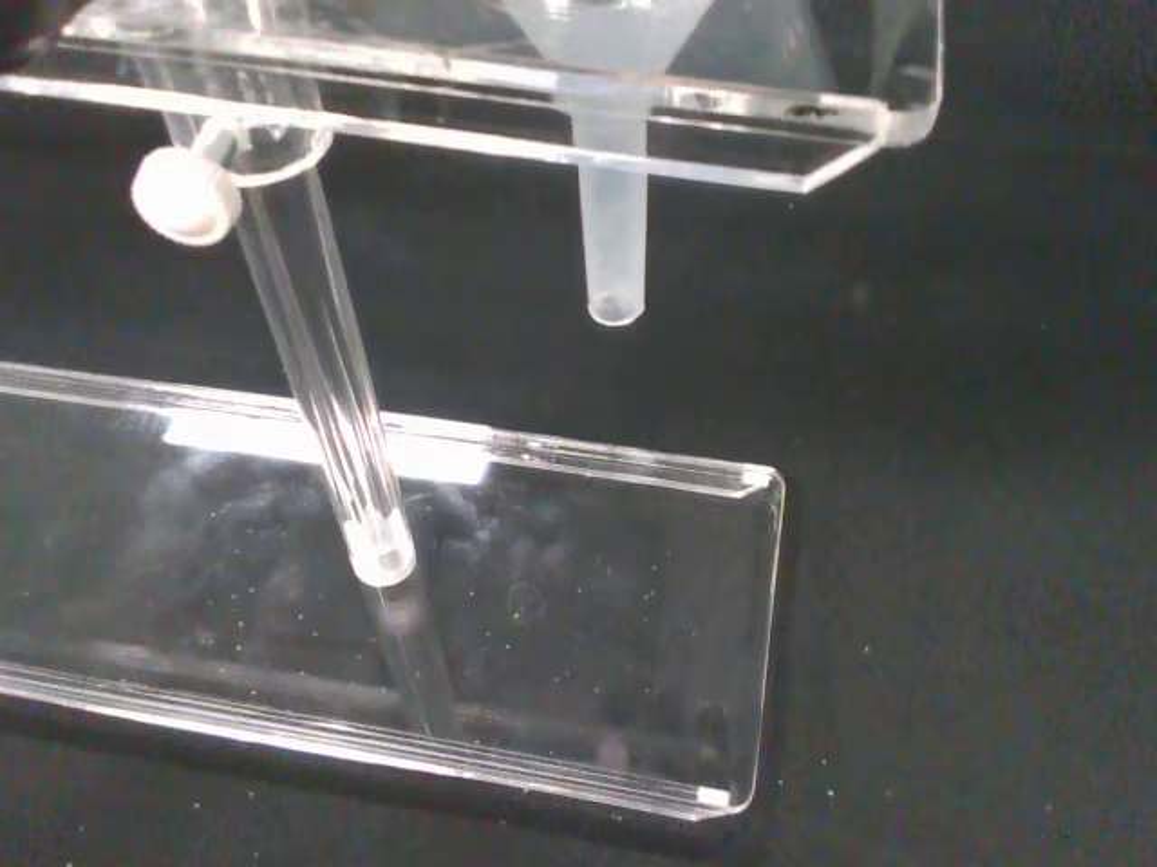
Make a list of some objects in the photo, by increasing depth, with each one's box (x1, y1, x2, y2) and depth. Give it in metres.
translucent plastic funnel: [503, 0, 712, 327]; 0.124 m
clear plastic tube: [237, 170, 416, 587]; 0.189 m
clear acrylic rack: [0, 0, 942, 820]; 0.288 m

